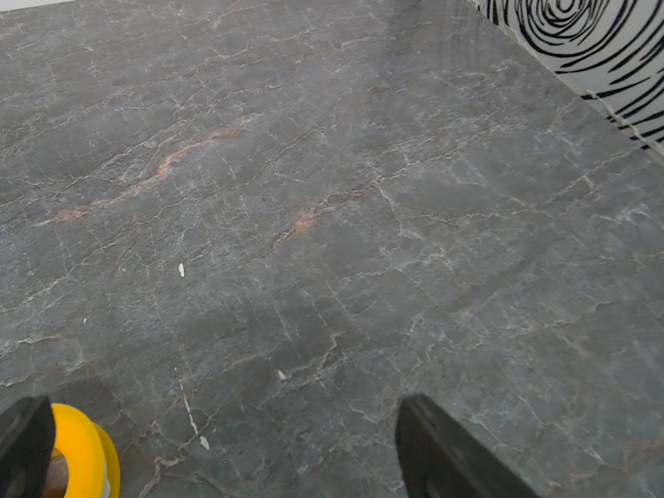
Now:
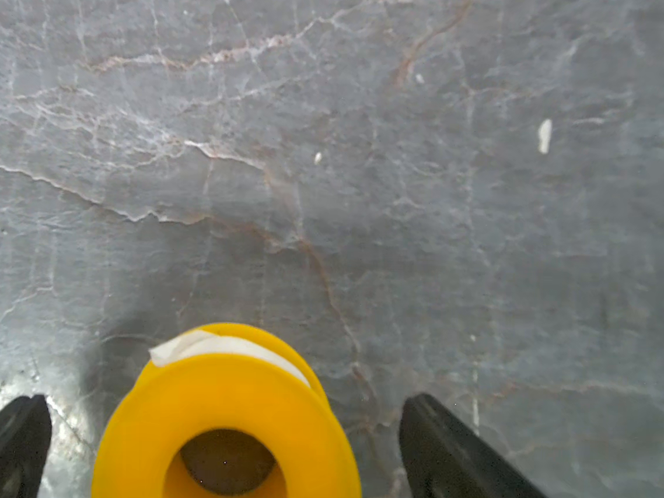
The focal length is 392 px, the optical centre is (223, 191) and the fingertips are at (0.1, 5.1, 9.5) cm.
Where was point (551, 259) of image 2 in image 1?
[199, 317]
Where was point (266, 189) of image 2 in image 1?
[61, 345]
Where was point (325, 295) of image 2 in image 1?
[99, 383]
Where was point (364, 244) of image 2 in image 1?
[114, 349]
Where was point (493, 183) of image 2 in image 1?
[165, 297]
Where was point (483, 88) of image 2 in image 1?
[152, 262]
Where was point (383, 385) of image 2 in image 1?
[137, 415]
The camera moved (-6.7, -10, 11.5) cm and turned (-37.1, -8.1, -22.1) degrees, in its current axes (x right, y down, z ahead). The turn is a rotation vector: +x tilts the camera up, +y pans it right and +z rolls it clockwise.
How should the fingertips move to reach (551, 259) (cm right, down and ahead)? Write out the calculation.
Same point in image 1: (199, 317)
Lens distortion: small
Without the rotation = (199, 317) rotated by (37.1, 8.1, 22.1) degrees = (260, 52)
Parallax in x = 260 - 551 = -291 px
Pixels from centre = 260 - 223 = 37 px
Depth = (focal length * move right - pixels from centre * move ahead) / parallax = (392 * (-6.7) - 37 * 11.5) / (-291) = (-2626.4 - 425.5) / (-291) = -3051.9 / (-291) = 10.5 cm
Right of the camera = (x - centre x) * depth / focal length = (551 - 223) * 10.5 / 392 = 8.8 cm
Down from the camera = (y - centre y) * depth / focal length = (259 - 191) * 10.5 / 392 = 1.8 cm
From the fingertips = (right, down, depth) - fingertips = (8.8, 1.8, 10.5) - (0.1, 5.1, 9.5) = (8.7, -3.3, 1.0) cm
Is that point where the fingertips would close? no
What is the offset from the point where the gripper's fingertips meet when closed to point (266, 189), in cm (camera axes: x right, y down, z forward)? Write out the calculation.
Same point in image 1: (61, 345)
Lens distortion: small, but non-square pixels can throw off triangulation
Depth by eye ~ 11.2 cm
Right of the camera = (x - centre x) * depth / focal length = (266 - 223) * 11.2 / 392 = 1.2 cm
Down from the camera = (y - centre y) * depth / focal length = (189 - 191) * 11.2 / 392 = -0.1 cm
From the fingertips = (right, down, depth) - fingertips = (1.2, -0.1, 11.2) - (0.1, 5.1, 9.5) = (1.1, -5.2, 1.7) cm
Is that point where the fingertips would close? no
